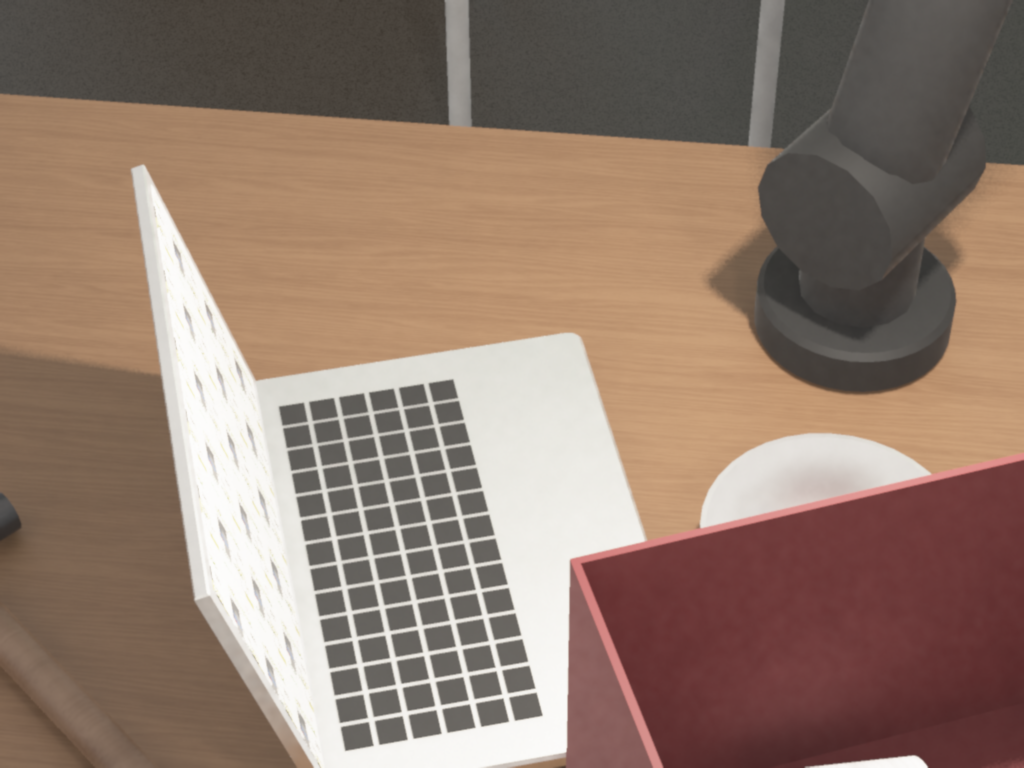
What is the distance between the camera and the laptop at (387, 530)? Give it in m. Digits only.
1.38
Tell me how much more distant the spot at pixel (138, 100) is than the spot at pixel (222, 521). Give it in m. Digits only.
1.84
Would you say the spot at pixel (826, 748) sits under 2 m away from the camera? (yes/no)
Yes
